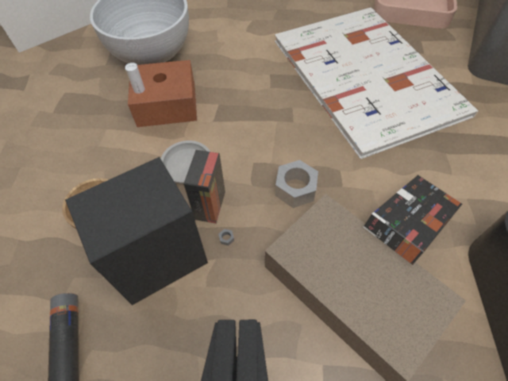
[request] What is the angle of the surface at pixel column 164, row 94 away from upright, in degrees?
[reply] 90°
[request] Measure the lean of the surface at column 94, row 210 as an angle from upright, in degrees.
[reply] 90°
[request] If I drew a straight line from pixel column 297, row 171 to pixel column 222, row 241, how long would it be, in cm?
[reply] 10 cm
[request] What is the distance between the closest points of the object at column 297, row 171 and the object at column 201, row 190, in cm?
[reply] 5 cm
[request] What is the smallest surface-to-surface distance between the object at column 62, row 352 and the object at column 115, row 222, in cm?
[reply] 3 cm
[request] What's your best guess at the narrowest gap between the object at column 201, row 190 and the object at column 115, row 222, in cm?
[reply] 1 cm
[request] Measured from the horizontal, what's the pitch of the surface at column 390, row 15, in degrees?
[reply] 90°
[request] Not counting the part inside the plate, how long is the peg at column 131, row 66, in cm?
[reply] 3 cm
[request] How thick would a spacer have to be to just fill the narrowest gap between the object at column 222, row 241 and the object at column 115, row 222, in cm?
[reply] 2 cm
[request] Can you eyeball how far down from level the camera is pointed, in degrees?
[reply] 57°
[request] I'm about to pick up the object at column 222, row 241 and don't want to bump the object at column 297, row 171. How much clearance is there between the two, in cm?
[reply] 6 cm
